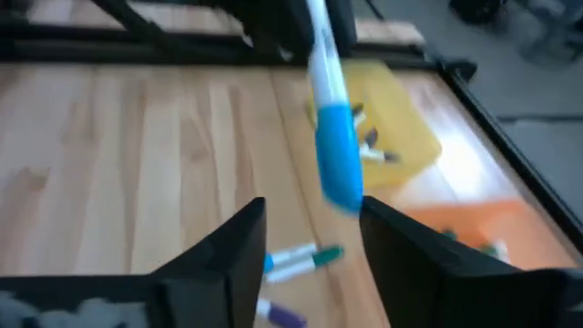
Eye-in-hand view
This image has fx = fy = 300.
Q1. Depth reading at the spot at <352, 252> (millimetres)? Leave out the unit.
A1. 327

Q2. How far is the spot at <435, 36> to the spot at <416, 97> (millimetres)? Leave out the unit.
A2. 2678

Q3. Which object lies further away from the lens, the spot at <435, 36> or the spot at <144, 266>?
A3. spot at <435, 36>

